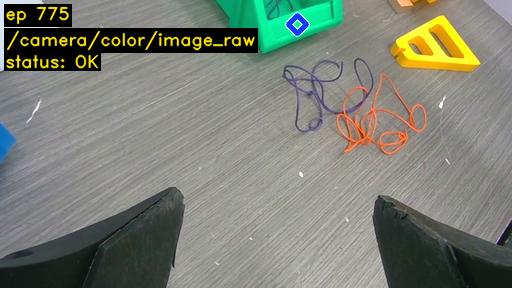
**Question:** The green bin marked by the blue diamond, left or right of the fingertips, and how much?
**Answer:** Right 1.7 cm.

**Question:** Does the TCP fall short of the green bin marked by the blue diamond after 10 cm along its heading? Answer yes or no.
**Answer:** Yes.

